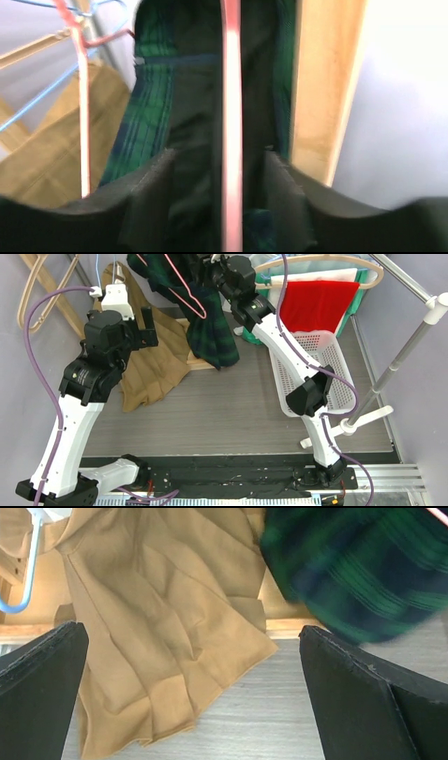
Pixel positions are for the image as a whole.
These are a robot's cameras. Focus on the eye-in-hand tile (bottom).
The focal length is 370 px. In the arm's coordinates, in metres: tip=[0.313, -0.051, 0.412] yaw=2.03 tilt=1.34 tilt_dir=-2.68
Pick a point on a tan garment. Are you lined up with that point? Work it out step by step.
Tan garment: pixel (154, 575)
Where the gripper would land if lowered vertically: (195, 727)
Offset right in the image ≈ -0.047 m
Offset up in the image ≈ 0.147 m
Image right, in the arm's axes = (cos(yaw), sin(yaw)) = (cos(2.03), sin(2.03)) = (-0.443, 0.896)
Image up, in the arm's axes = (-sin(yaw), cos(yaw)) = (-0.896, -0.443)
Move = offset right × image right + offset up × image up = -0.047 × (-0.443, 0.896) + 0.147 × (-0.896, -0.443) = (-0.111, -0.107) m
Target = tip + move = (0.313, -0.051) + (-0.111, -0.107) = (0.202, -0.158) m
Distance to move = √((-0.111)² + (-0.107)²) = 0.154 m
Lined up (within 0.02 m)? 0.154 ≥ 0.02, so no
